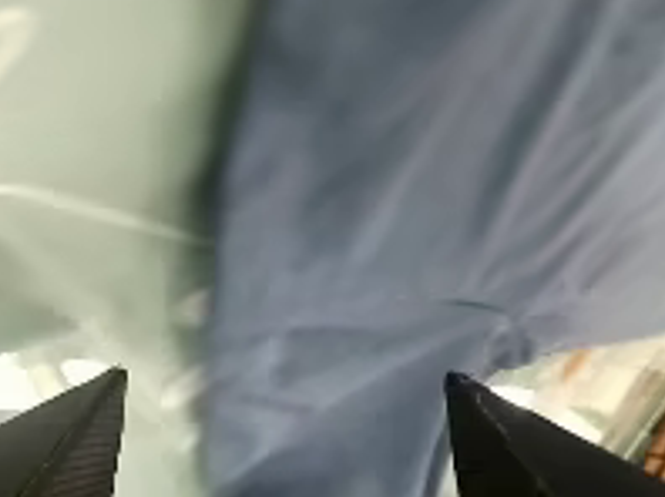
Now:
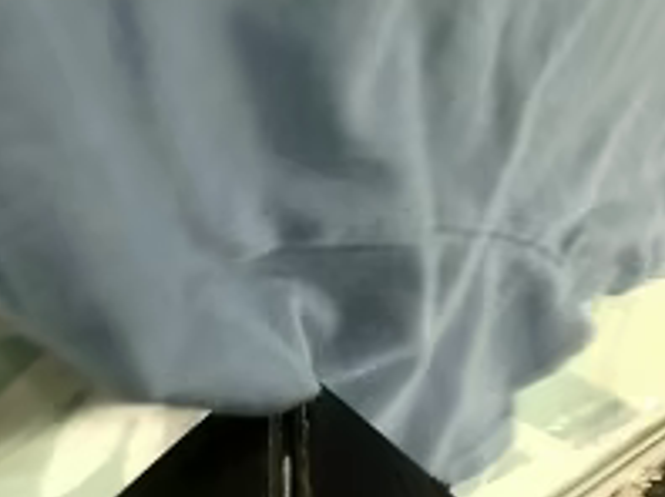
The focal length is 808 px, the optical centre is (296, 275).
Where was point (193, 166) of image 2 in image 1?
[329, 249]
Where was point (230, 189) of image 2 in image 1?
[339, 268]
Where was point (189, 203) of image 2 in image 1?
[319, 271]
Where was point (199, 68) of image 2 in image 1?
[351, 194]
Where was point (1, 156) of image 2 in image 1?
[255, 222]
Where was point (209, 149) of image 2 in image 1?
[339, 241]
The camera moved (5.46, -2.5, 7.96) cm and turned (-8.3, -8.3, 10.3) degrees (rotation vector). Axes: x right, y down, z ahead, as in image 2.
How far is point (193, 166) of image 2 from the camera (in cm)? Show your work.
Same point in image 1: (329, 249)
Lens distortion: small
Without the rotation = (329, 249) rotated by (8.3, 8.3, -10.3) degrees = (433, 113)
Parallax in x = 433 − 193 = 240 px
Pixels from centre = 433 − 296 = 137 px
Depth = (focal length × move right − pixels from centre × move ahead) ÷ parallax = (808 × 5.46 − 137 × 7.96) ÷ 240 = (4411.68 − 1090.52) ÷ 240 = 3321.16 ÷ 240 = 13.8 cm
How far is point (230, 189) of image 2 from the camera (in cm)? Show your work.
Same point in image 1: (339, 268)
Lens distortion: small
Without the rotation = (339, 268) rotated by (8.3, 8.3, -10.3) degrees = (446, 131)
Parallax in x = 446 − 230 = 216 px
Pixels from centre = 446 − 296 = 150 px
Depth = (focal length × move right − pixels from centre × move ahead) ÷ parallax = (808 × 5.46 − 150 × 7.96) ÷ 216 = (4411.68 − 1194) ÷ 216 = 3217.68 ÷ 216 = 14.9 cm
